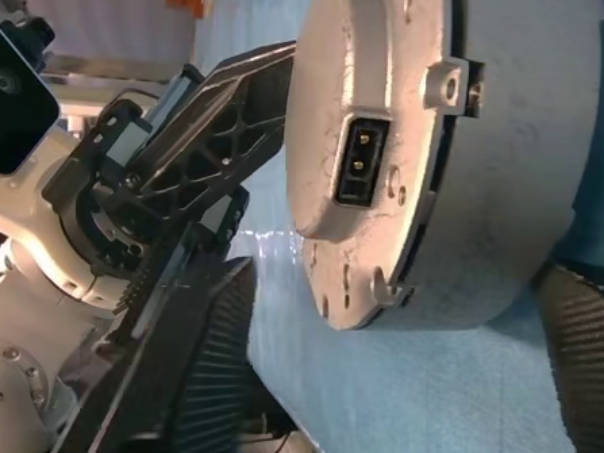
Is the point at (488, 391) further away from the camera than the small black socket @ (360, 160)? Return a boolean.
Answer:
True
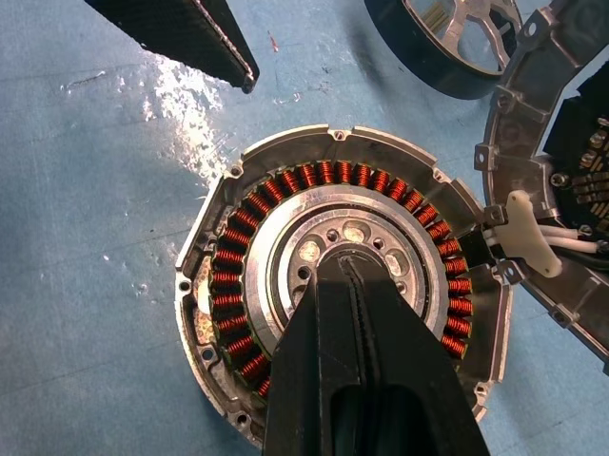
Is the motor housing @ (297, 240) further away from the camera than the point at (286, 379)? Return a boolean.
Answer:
True
